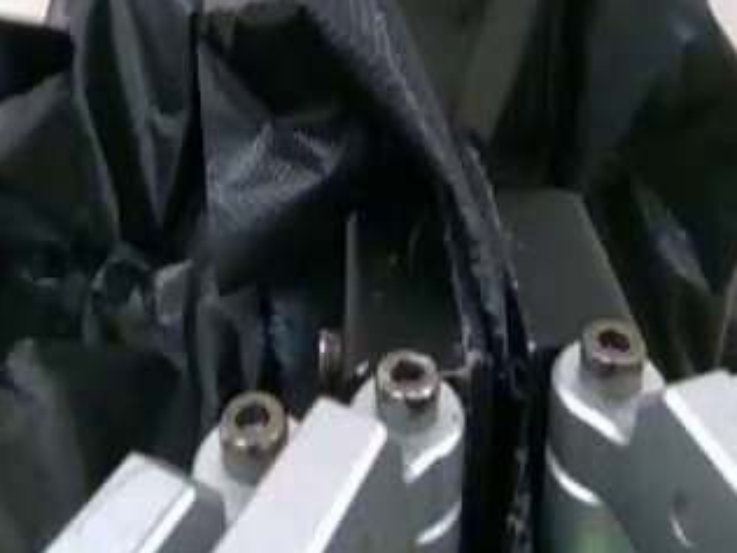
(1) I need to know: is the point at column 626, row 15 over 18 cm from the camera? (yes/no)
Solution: No
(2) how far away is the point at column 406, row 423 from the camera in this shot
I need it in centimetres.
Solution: 9
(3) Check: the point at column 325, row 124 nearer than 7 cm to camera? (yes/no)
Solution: No
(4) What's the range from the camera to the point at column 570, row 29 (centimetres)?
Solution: 14
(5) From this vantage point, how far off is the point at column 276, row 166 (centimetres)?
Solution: 12
